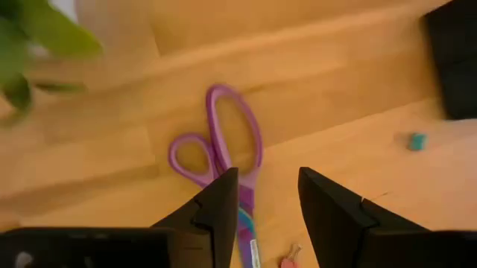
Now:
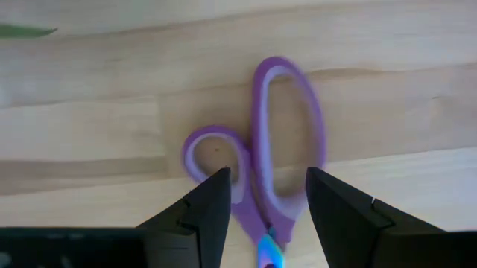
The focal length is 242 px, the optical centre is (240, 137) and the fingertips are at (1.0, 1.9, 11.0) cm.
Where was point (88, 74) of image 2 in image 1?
[99, 117]
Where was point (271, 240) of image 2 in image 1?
[244, 212]
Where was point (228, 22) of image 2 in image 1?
[184, 69]
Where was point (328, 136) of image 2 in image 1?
[262, 130]
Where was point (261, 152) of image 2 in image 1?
[219, 145]
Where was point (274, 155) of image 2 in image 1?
[229, 147]
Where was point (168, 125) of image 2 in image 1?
[155, 140]
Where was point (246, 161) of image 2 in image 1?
[211, 153]
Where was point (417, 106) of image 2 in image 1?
[315, 100]
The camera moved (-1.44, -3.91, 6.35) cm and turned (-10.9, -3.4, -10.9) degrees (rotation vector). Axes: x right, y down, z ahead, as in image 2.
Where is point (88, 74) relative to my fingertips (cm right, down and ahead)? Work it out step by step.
Same point in image 1: (99, 117)
Lens distortion: small
With the camera's turn undone = (99, 117) rotated by (10.9, 3.4, 10.9) degrees = (123, 45)
Shift in x = 123 - 88 = 35 px
Pixels from centre = 123 - 240 = -117 px
Depth = (focal length * move right - pixels from centre * move ahead) / shift = (242 * (-1.44) - (-117) * 6.35) / 35 = (-348.48 - (-742.95)) / 35 = 394.47 / 35 = 11.3 cm
Right of the camera = (x - centre x) * depth / focal length = (88 - 240) * 11.3 / 242 = -7.1 cm
Down from the camera = (y - centre y) * depth / focal length = (74 - 137) * 11.3 / 242 = -2.9 cm
From the fingertips = (right, down, depth) - fingertips = (-7.1, -2.9, 11.3) - (1.0, 1.9, 11.0) = (-8.1, -4.8, 0.3) cm
Between the fingers? no
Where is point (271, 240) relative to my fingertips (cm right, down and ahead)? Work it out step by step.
Same point in image 1: (244, 212)
Lens distortion: small
With the camera's turn undone = (244, 212) rotated by (10.9, 3.4, 10.9) degrees = (248, 165)
Shift in y = 165 - 240 = -75 px
Pixels from centre = 165 - 137 = 28 px
Depth = (focal length * move down - pixels from centre * move ahead) / shift = (242 * (-3.91) - 28 * 6.35) / (-75) = (-946.22 - 177.8) / (-75) = -1124.02 / (-75) = 15.0 cm
Right of the camera = (x - centre x) * depth / focal length = (271 - 240) * 15.0 / 242 = 1.9 cm
Down from the camera = (y - centre y) * depth / focal length = (240 - 137) * 15.0 / 242 = 6.4 cm
From the fingertips = (right, down, depth) - fingertips = (1.9, 6.4, 15.0) - (1.0, 1.9, 11.0) = (0.9, 4.5, 4.0) cm
Between the fingers? no
